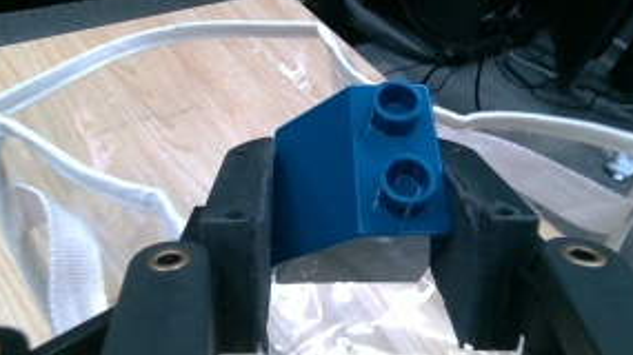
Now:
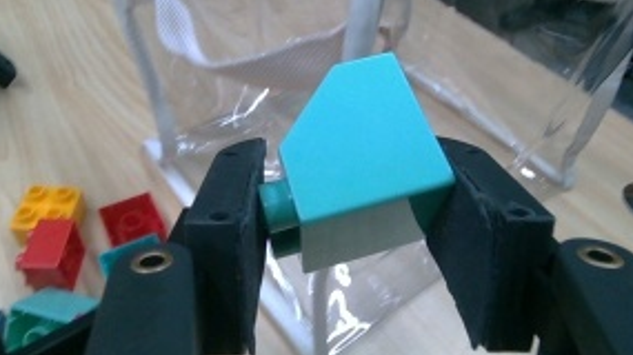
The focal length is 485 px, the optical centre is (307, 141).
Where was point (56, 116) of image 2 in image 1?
out of view
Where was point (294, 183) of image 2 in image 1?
moved
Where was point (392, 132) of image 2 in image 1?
moved
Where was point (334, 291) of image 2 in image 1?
out of view
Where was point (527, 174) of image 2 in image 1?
hidden
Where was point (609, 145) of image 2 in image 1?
hidden
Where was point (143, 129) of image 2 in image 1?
hidden
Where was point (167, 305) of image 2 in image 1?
on the gripper
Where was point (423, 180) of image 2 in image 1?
moved
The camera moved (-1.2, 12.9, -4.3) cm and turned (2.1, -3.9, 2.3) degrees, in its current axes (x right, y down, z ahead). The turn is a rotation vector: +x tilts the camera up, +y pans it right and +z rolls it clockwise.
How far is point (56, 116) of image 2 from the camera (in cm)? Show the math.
Match in image 1: out of view, so can't triangulate
Estimated depth ≈ 36.7 cm
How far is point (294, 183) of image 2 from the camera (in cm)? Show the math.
Match in image 1: it moved, so can't triangulate
Estimated depth ≈ 8.6 cm
